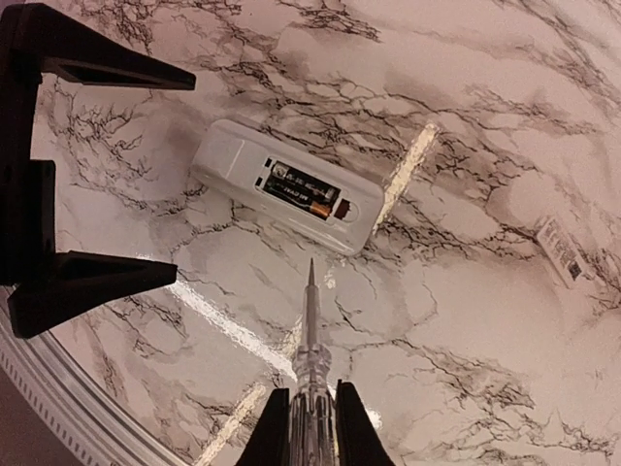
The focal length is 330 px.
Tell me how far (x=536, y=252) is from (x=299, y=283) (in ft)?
0.56

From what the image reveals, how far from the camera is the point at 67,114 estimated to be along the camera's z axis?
0.888ft

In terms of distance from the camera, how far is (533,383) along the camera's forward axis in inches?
7.65

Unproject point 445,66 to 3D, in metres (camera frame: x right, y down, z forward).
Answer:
(0.106, -0.122, 0.213)

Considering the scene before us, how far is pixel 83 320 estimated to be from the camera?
258 mm

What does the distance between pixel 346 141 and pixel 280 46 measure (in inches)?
3.77

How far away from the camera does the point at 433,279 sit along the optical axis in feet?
0.69

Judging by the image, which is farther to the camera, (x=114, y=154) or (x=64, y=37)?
(x=114, y=154)

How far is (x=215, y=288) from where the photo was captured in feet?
0.77

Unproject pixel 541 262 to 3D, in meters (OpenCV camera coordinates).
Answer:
(0.172, 0.023, 0.198)

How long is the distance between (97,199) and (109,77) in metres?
0.16

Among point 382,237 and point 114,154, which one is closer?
point 382,237

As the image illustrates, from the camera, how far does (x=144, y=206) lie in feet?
0.81

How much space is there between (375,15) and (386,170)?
0.425ft

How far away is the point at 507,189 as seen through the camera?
204 millimetres

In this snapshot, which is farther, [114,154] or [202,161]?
[114,154]

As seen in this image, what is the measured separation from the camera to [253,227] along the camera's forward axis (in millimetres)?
233
